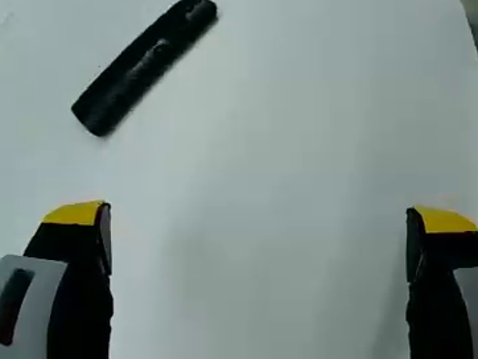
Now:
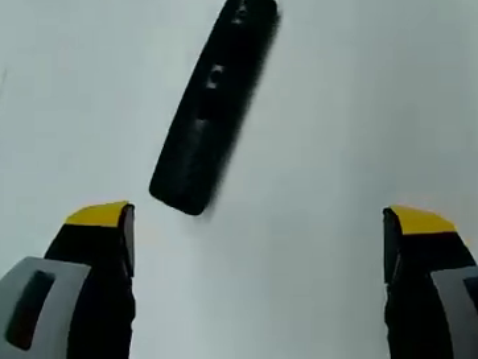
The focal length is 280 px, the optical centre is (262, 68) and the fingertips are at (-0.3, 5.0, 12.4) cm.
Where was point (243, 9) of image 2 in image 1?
[193, 7]
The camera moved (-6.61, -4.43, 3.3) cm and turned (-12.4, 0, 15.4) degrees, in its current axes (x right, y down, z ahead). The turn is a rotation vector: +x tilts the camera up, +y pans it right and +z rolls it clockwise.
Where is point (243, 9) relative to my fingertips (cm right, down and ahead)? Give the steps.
In image 1: (193, 7)
Lens distortion: small
With the camera's turn undone = (193, 7) rotated by (12.4, 0, -15.4) degrees = (165, -37)
Parallax in x = 165 - 243 = -78 px
Pixels from centre = 165 - 262 = -97 px
Depth = (focal length * move right - pixels from centre * move ahead) / parallax = (280 * (-6.61) - (-97) * 3.3) / (-78) = (-1850.8 - (-320.1)) / (-78) = -1530.7 / (-78) = 19.6 cm
Right of the camera = (x - centre x) * depth / focal length = (243 - 262) * 19.6 / 280 = -1.3 cm
Down from the camera = (y - centre y) * depth / focal length = (9 - 68) * 19.6 / 280 = -4.1 cm
From the fingertips = (right, down, depth) - fingertips = (-1.3, -4.1, 19.6) - (-0.3, 5.0, 12.4) = (-1.0, -9.1, 7.2) cm
Would the fingertips close on that exact spot? no
